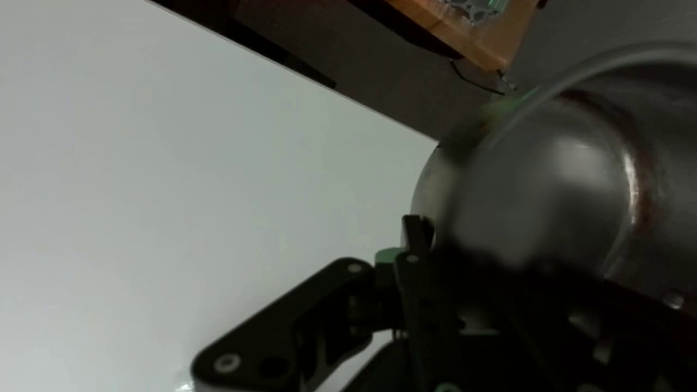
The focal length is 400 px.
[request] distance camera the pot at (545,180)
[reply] It's about 20.1 cm away.
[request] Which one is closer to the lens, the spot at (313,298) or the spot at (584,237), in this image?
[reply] The spot at (313,298) is the nearer one.
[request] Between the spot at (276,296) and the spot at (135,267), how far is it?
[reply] Somewhere around 10.7 cm.
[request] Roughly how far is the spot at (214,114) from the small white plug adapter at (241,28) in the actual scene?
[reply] I'd need a view that shows the small white plug adapter, and this one doesn't.
